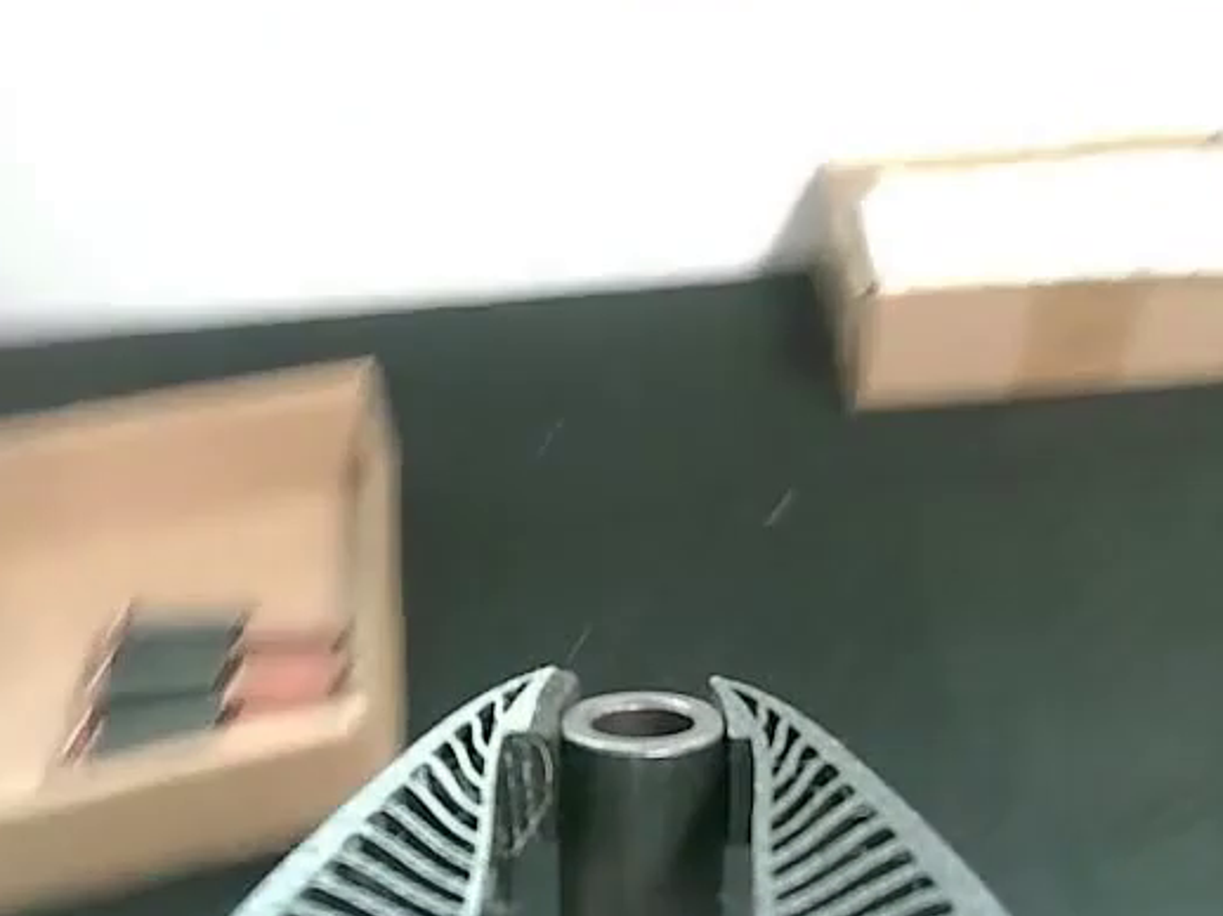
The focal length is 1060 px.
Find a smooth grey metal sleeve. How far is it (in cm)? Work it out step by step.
Pixel: (643, 754)
Edges: (560, 872), (721, 872)
Size in the image = 721 - 560 = 161 px
Actual size: about 1.9 cm
Distance = focal length * actual size / size in the image = 1060 * 1.9 / 161 = 12.5 cm
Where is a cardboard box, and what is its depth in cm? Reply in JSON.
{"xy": [917, 345], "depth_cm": 46.3}
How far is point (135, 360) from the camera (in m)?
0.549
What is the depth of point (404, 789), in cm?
10.7
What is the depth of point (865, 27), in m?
0.527
